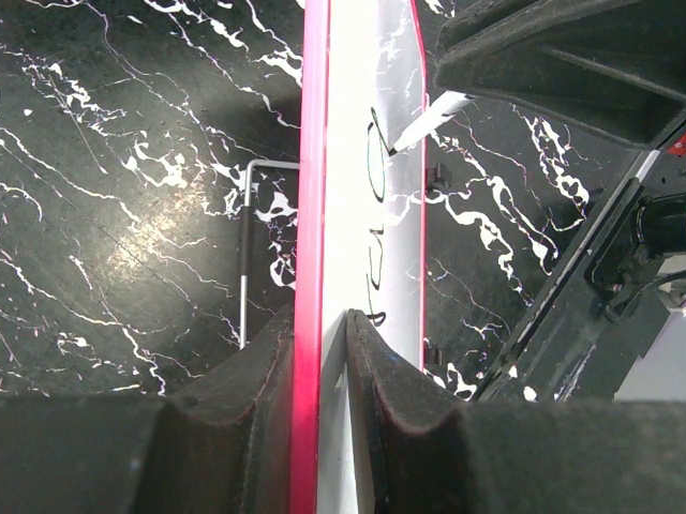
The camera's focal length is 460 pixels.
the surface at (562, 116) distance from viewpoint = 0.17 m
the surface at (315, 275) distance from viewpoint = 0.11 m
Euclidean distance the surface at (315, 275) to the surface at (562, 116) = 0.12 m
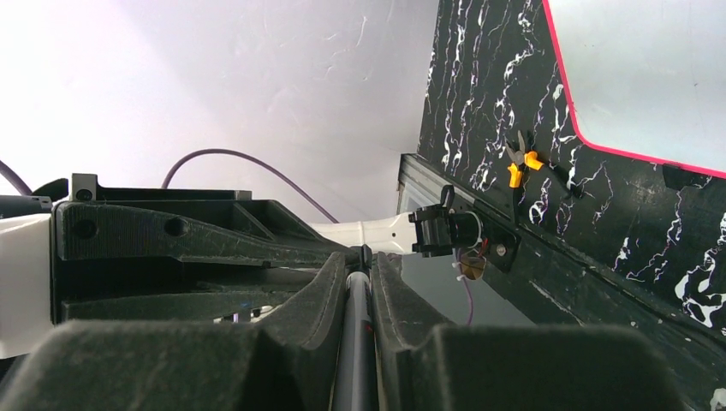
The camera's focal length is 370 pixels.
the surface at (18, 100) distance from viewpoint = 0.63 m
the surface at (378, 277) distance from viewpoint = 0.11 m
Euclidean distance the surface at (70, 110) to the surface at (378, 277) = 0.79 m
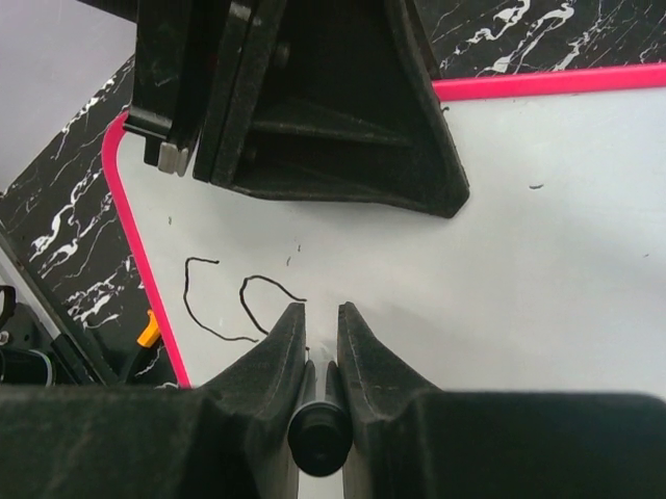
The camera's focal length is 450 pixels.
the surface at (72, 116) distance from viewpoint = 0.58 m
the surface at (644, 101) distance from viewpoint = 0.13 m
Euclidean distance the surface at (644, 101) to the surface at (72, 116) = 0.63 m
